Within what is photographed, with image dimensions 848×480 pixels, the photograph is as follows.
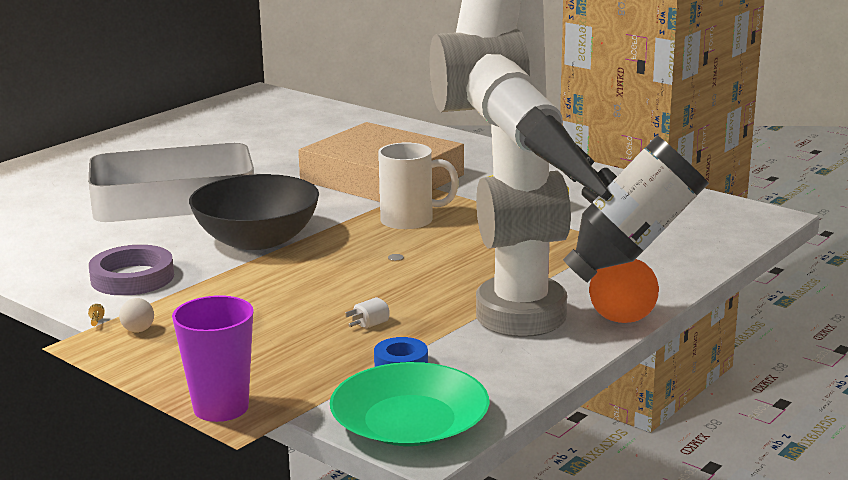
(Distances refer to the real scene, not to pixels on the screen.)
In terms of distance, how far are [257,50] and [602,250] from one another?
144.5 cm

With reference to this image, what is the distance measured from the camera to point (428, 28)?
5108 millimetres

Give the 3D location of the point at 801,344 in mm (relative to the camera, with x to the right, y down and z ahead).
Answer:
(1005, 278, 3486)

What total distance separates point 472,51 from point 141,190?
0.675 m

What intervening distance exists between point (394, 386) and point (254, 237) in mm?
398

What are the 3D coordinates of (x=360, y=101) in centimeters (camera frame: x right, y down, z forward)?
(-25.4, -55.4, 524.0)

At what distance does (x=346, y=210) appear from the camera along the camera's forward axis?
1.868 meters

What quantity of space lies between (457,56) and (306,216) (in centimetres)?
45.5

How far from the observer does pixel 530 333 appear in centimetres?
149.3

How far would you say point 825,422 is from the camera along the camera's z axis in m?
3.119

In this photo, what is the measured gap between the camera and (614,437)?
3072 mm

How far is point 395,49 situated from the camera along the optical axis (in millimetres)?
5148

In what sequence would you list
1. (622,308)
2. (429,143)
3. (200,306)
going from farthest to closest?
(429,143) > (622,308) > (200,306)

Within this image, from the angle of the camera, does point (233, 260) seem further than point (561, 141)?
Yes

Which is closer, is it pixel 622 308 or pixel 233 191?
pixel 622 308

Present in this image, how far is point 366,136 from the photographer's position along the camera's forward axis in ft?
6.594

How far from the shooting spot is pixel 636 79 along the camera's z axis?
2.802 meters

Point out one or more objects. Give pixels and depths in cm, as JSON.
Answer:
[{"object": "mug", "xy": [410, 185], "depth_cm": 177.5}]
